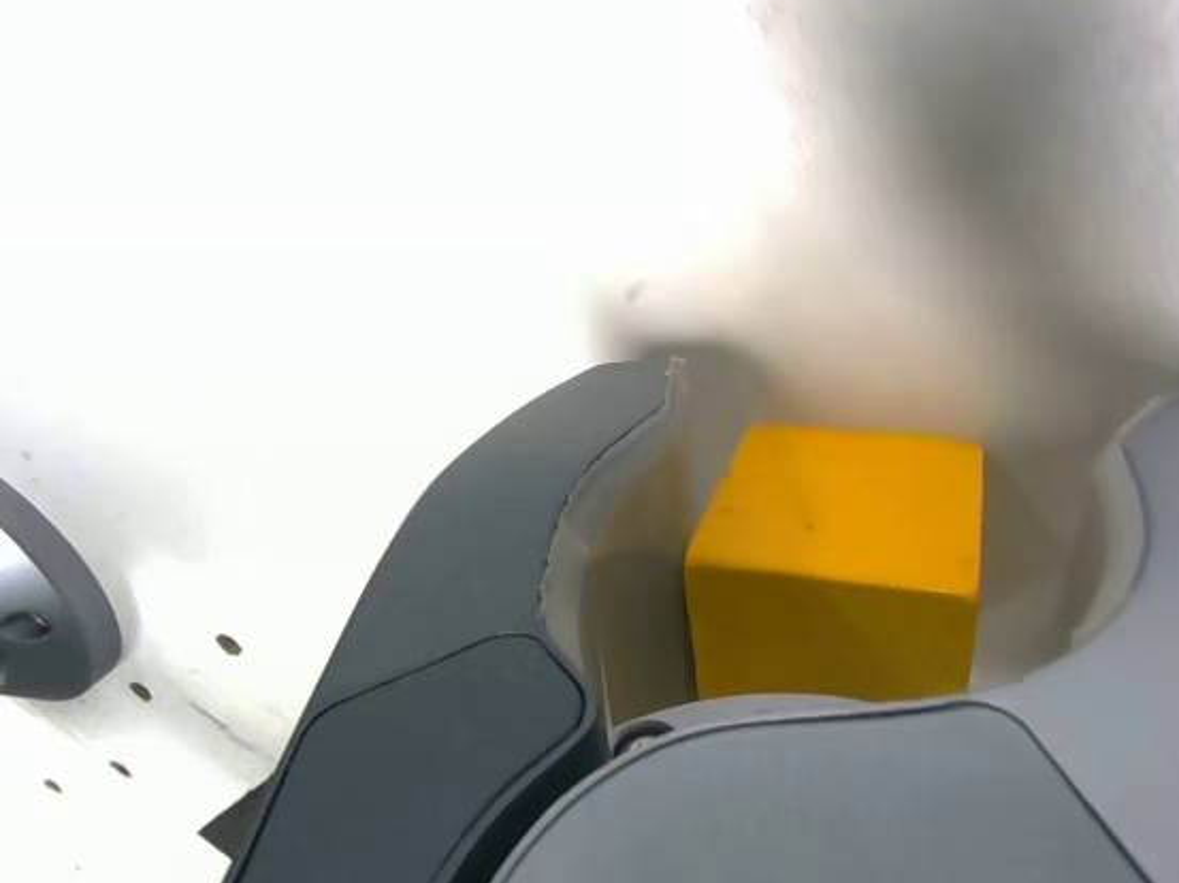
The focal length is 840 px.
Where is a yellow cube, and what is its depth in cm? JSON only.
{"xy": [843, 562], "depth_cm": 11.5}
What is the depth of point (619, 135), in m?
0.131
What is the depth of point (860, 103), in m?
0.118
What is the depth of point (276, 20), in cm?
14.0
